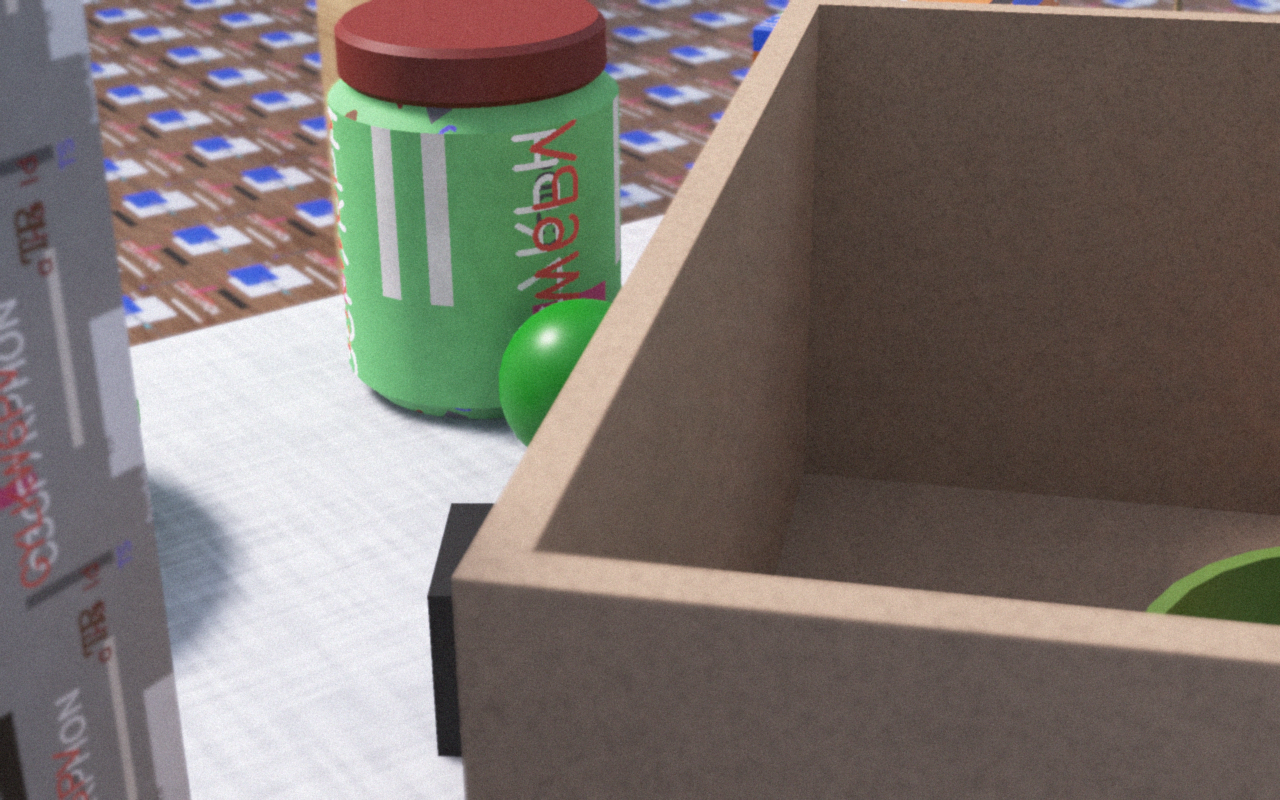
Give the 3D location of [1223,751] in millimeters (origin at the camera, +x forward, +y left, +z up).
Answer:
(184, -57, -34)

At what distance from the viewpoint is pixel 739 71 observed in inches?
143.79

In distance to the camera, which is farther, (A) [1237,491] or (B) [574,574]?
(A) [1237,491]

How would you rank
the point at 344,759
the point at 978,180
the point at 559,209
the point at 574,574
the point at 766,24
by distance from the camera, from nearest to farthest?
the point at 574,574 → the point at 344,759 → the point at 978,180 → the point at 559,209 → the point at 766,24

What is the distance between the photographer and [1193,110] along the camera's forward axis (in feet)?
1.344

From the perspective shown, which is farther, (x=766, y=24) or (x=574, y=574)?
(x=766, y=24)

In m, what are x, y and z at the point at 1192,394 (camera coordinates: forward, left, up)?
(0.437, -0.128, 0.001)

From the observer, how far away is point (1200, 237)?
42.1cm

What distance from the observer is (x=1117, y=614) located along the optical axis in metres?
0.187

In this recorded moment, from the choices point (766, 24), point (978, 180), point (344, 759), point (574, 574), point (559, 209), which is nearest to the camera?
point (574, 574)

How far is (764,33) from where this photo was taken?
55.8 centimetres

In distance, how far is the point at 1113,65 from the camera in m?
0.409

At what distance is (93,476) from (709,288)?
0.112 metres

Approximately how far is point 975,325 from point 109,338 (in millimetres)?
263

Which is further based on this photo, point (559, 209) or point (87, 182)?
point (559, 209)

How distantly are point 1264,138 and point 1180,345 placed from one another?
0.169 feet

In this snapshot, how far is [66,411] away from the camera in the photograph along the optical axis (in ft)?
0.708

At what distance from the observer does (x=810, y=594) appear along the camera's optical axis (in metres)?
0.191

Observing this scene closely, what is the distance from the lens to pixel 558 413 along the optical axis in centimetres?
23.0

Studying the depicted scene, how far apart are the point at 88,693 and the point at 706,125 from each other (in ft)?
10.351

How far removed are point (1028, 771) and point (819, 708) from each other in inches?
0.86

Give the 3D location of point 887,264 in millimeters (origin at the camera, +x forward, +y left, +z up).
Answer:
(439, -58, 32)

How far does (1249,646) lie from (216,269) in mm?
2637
